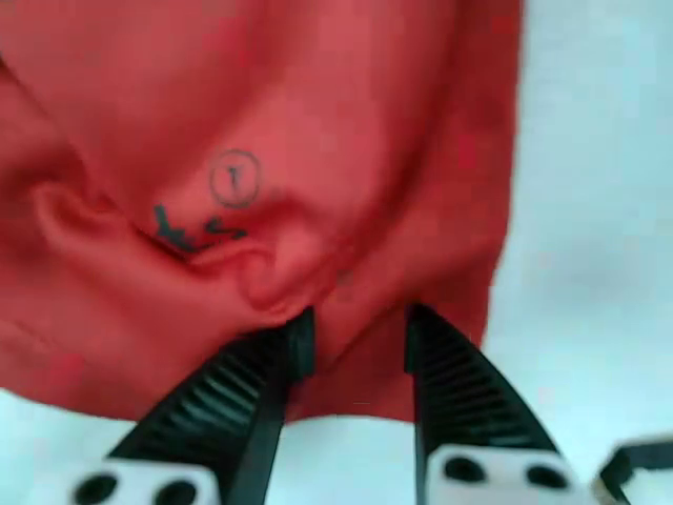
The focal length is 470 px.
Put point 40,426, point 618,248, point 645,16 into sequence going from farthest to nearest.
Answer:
point 40,426, point 618,248, point 645,16

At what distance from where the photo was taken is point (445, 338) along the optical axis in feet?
0.376

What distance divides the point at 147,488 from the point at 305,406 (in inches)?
2.99

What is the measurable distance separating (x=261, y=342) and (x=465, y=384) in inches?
1.88

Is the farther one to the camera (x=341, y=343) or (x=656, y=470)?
(x=656, y=470)

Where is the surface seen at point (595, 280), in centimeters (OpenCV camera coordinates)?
(7.1, 0.8, 13.1)

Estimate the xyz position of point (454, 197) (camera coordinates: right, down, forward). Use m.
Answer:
(0.030, -0.014, 0.120)

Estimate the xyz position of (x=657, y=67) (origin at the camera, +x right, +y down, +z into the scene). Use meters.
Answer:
(0.075, -0.043, 0.110)

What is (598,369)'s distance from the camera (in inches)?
5.61

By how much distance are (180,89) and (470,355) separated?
8.9cm

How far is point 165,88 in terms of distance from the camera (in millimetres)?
107

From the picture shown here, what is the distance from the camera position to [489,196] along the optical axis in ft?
0.395

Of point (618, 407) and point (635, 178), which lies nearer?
point (635, 178)

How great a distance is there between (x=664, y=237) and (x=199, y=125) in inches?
4.81

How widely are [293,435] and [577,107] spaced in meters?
0.126

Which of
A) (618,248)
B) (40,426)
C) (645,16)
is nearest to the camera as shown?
(645,16)

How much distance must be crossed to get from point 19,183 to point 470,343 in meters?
0.117

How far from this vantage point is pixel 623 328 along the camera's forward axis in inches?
5.39

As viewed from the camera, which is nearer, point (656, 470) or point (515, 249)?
point (515, 249)

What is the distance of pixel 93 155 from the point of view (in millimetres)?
113

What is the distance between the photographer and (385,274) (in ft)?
0.410

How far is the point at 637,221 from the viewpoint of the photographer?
12.4 centimetres

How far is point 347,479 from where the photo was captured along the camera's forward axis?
16.3 centimetres
